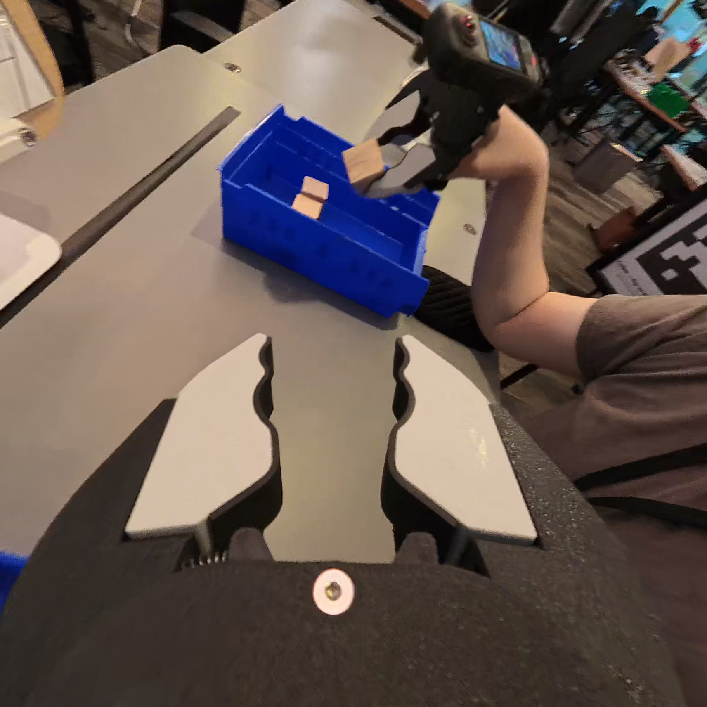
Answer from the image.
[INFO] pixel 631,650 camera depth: 49 mm
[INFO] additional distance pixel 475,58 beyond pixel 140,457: 183 mm
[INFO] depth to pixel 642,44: 3777 mm
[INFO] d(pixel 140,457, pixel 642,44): 5864 mm
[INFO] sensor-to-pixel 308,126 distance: 503 mm
